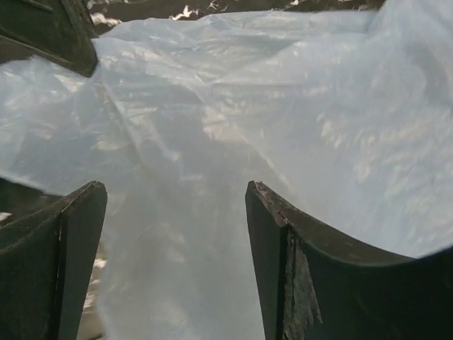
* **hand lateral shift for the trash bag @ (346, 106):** 12.0 cm to the right.
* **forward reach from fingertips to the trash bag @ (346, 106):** 10.2 cm.
